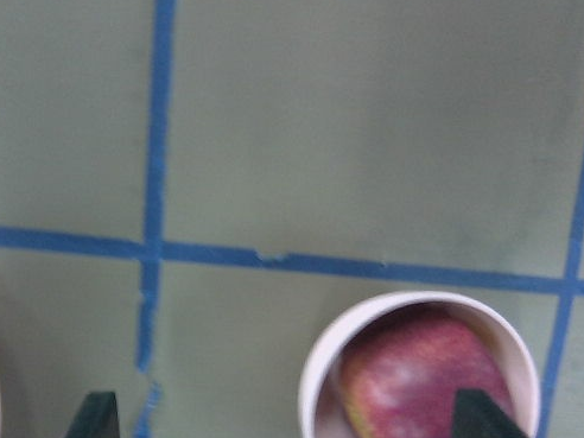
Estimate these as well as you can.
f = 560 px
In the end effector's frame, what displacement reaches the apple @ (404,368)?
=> right: 5.9 centimetres, down: 2.1 centimetres, forward: 9.0 centimetres
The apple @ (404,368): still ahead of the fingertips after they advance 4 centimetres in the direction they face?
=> yes
